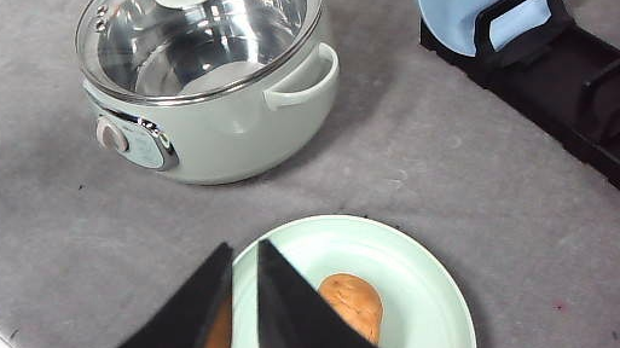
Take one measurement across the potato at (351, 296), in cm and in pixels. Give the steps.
Actual size ≈ 5.1 cm
Edges: (330, 275), (380, 326)
Size in the image = √((380 - 330)² + (326 - 275)²) = 71 px
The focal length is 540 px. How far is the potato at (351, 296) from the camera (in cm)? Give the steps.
Depth = focal length × actual size / size in the image = 540 × 5.1 / 71 = 38.8 cm
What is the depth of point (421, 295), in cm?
42.9
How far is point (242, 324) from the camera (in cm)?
44.4
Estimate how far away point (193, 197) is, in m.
0.546
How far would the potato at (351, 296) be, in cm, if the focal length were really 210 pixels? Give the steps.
Depth = focal length × actual size / size in the image = 210 × 5.1 / 71 = 15.1 cm
